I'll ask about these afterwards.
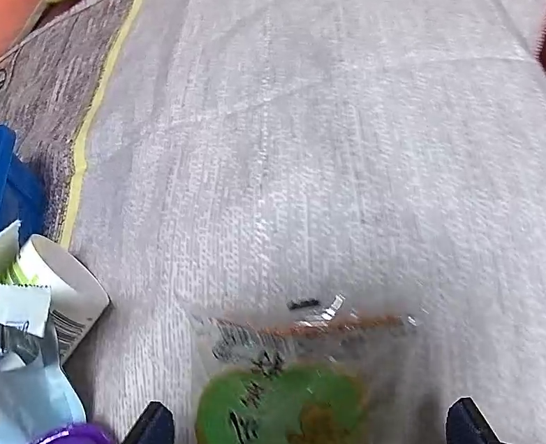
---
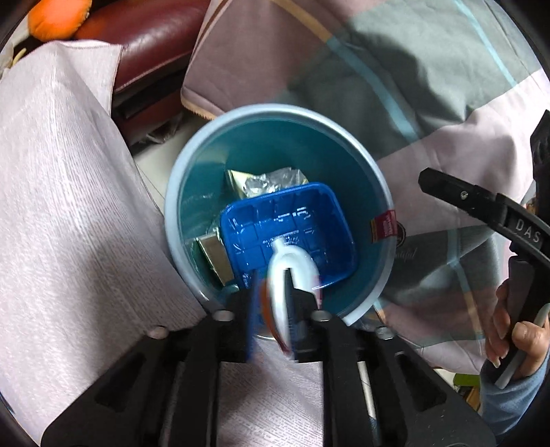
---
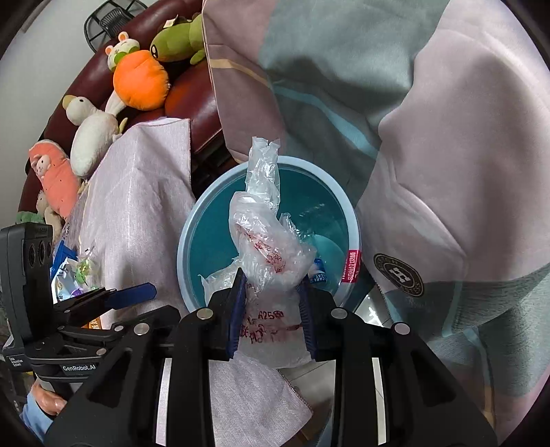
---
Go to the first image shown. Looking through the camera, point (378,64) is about 7.9in away.
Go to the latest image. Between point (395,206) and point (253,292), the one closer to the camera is point (253,292).
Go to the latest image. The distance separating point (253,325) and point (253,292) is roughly 0.8in.
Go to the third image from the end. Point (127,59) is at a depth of 11.4in.
